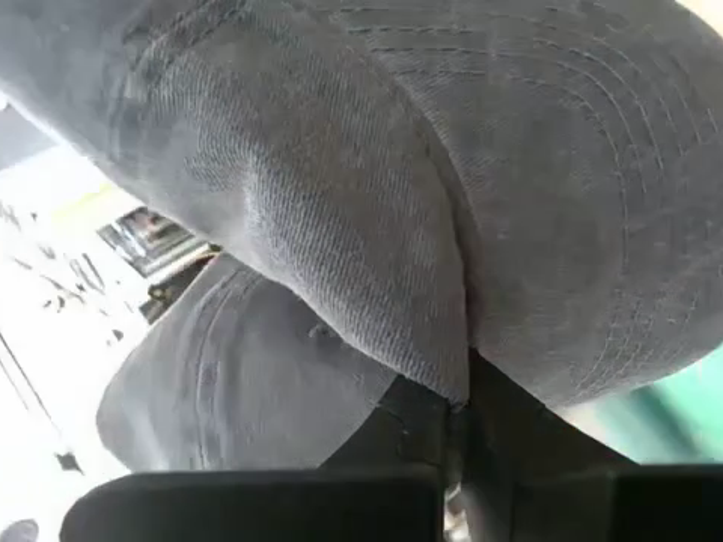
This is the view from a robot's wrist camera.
the spot at (431,381) z-depth = 8 centimeters
3D dist the spot at (389,241) to the spot at (550,51) = 6 centimeters
estimated depth of the stitched brim at (615,136) = 11 centimeters
